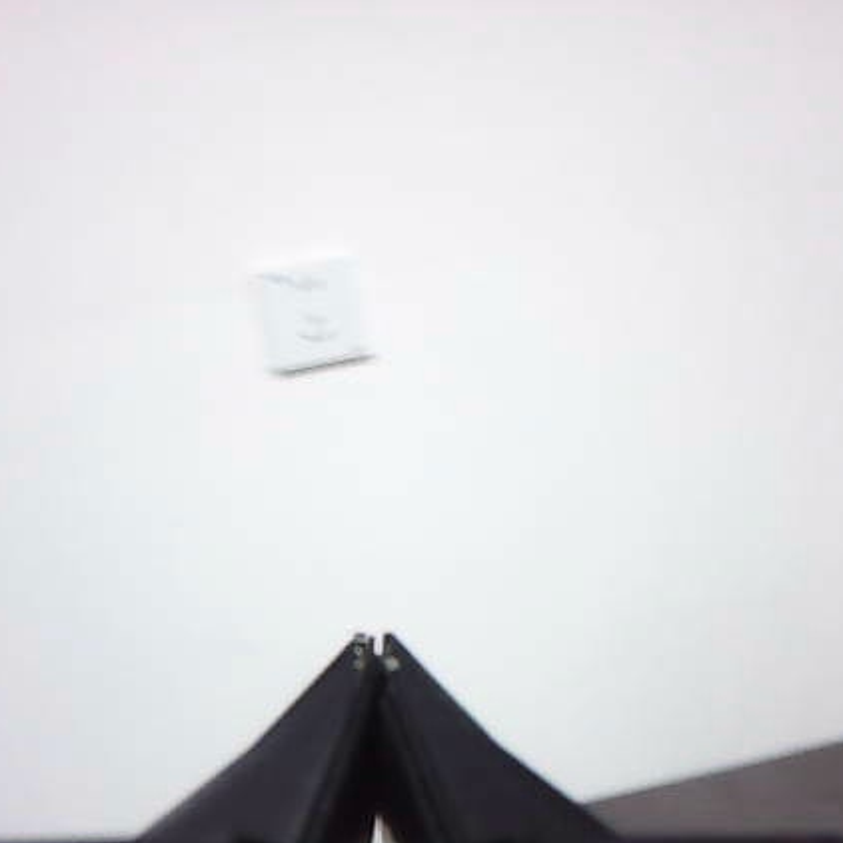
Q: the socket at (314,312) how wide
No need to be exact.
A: 96 mm
